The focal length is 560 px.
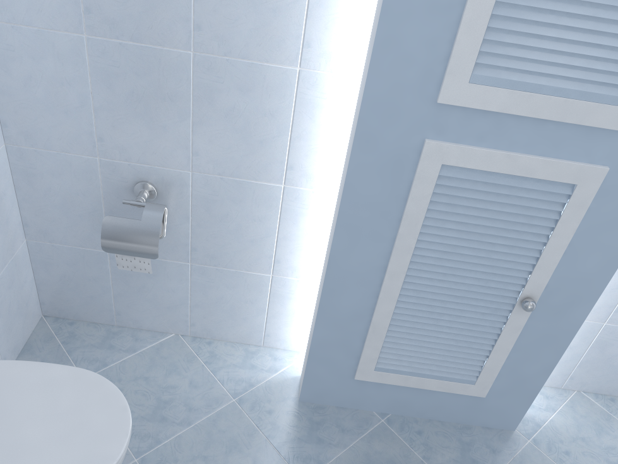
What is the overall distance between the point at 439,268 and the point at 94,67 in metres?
0.98

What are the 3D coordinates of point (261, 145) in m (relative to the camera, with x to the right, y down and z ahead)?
(-0.12, -0.22, 1.45)

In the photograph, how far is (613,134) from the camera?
116 centimetres

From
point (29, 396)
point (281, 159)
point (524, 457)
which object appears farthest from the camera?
point (524, 457)

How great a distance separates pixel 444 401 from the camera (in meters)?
1.74

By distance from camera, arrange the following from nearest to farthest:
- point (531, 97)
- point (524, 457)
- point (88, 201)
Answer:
point (531, 97)
point (88, 201)
point (524, 457)

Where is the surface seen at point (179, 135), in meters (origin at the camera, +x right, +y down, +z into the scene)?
(-0.34, -0.25, 1.45)

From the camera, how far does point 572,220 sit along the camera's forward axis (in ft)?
4.23

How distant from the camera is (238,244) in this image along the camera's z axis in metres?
1.66

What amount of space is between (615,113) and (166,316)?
1.42 meters

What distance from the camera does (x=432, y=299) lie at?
1476 millimetres

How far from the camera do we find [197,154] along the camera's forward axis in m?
1.48

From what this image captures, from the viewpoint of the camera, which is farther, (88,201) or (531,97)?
(88,201)

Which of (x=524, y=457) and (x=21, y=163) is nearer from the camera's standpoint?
(x=21, y=163)

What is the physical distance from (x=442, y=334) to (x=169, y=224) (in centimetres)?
84

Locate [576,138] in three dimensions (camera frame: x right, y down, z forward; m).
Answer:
(0.56, -0.20, 1.17)

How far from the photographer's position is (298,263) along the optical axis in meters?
1.69

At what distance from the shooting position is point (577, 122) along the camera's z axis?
3.75 feet

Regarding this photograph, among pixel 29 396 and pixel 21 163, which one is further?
pixel 21 163

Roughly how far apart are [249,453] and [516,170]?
1069 mm

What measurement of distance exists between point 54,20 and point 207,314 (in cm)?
98

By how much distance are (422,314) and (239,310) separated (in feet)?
2.05

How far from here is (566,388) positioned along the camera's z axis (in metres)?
1.97
